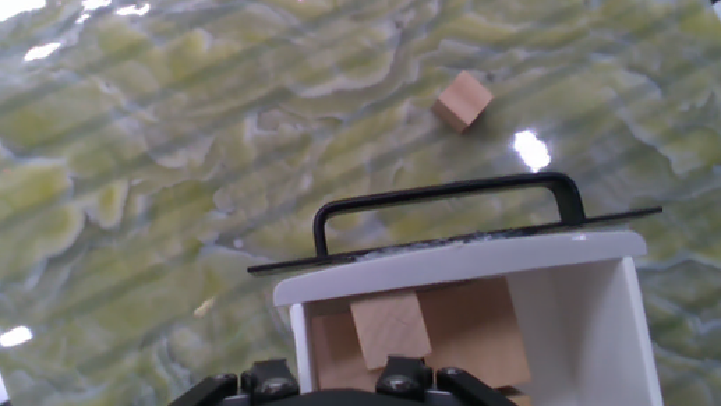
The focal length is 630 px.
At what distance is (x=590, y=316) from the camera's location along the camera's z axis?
0.348 metres

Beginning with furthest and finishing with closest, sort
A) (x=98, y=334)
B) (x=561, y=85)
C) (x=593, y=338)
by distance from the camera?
1. (x=561, y=85)
2. (x=98, y=334)
3. (x=593, y=338)

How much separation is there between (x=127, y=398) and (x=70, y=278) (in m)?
0.095

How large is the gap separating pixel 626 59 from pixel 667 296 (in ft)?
0.607

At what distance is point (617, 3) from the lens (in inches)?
19.85

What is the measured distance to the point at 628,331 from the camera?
312 mm

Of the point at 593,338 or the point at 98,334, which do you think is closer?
the point at 593,338

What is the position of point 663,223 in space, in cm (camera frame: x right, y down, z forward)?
(23.0, 1.6, 48.5)

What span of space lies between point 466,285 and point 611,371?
8.5 centimetres

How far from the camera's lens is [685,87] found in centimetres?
49.9

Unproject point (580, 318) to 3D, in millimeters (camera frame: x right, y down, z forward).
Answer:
(124, 65, 360)

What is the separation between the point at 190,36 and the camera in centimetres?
48.1

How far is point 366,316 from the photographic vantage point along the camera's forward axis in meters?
0.306

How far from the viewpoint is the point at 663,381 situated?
469 mm

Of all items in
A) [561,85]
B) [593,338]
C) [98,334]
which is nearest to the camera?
[593,338]

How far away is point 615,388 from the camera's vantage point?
329 millimetres

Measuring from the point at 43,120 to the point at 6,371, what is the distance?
0.599 feet

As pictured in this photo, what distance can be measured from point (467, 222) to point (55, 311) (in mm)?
308

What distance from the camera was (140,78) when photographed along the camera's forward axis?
47.5 cm

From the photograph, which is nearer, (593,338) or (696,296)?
(593,338)

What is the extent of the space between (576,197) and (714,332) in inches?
8.83

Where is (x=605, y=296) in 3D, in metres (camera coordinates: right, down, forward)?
(0.127, 0.048, 0.331)

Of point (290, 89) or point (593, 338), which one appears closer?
point (593, 338)
